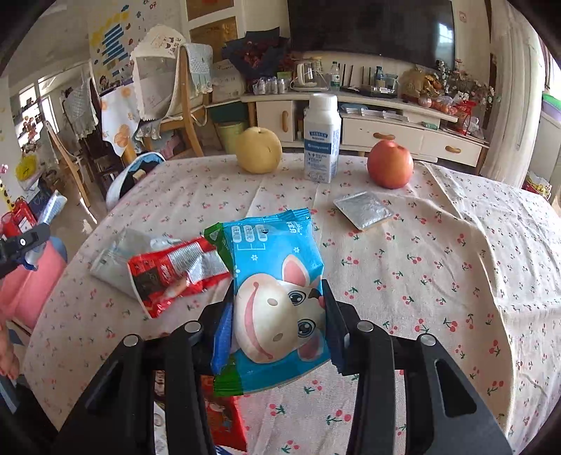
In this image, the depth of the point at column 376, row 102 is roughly 1051 mm.
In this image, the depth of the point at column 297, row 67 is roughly 1044 mm.
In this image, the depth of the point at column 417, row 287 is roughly 181 mm.
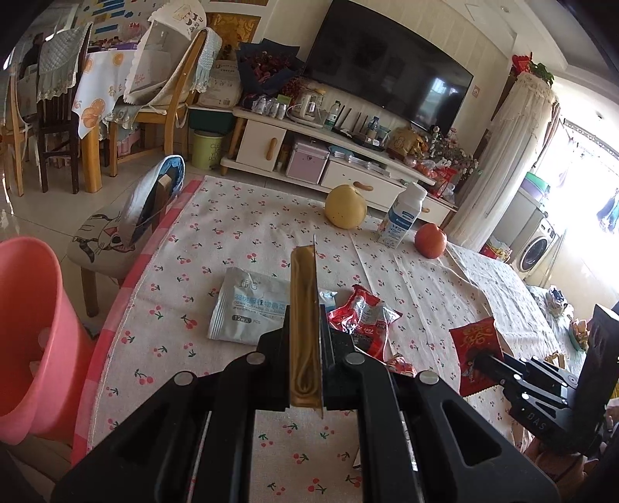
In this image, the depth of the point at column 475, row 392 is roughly 148 mm.
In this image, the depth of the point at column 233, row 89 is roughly 1167 mm.
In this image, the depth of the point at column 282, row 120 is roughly 1222 mm.
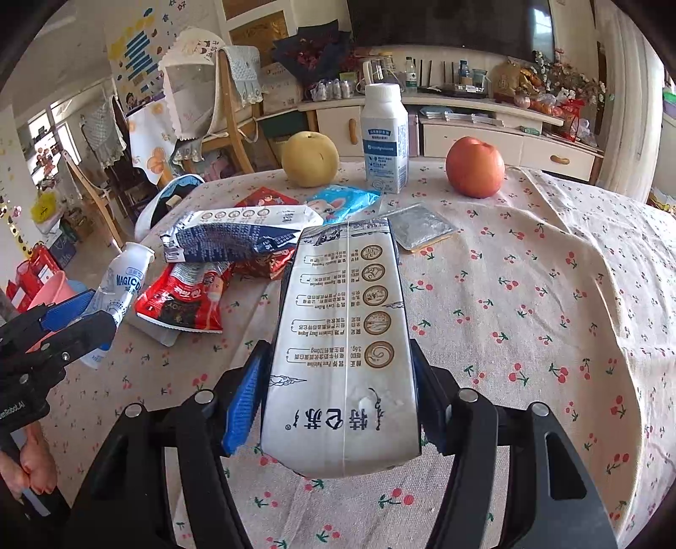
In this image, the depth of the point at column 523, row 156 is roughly 1010 mm.
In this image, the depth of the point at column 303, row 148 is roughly 306 mm.
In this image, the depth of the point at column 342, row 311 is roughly 103 mm.
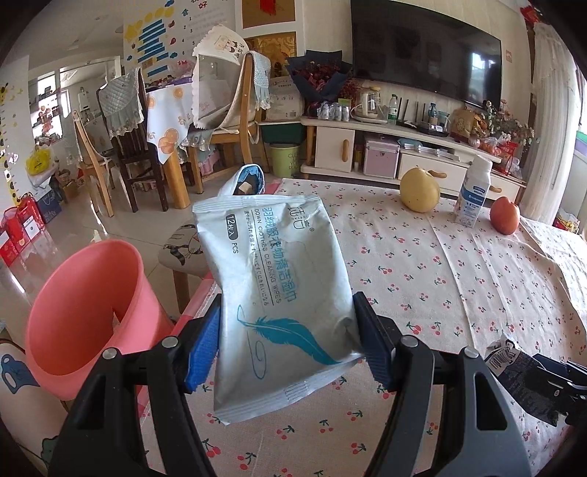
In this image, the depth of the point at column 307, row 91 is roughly 1202 mm.
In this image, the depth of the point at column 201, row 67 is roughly 912 mm.
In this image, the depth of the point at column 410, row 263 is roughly 267 mm.
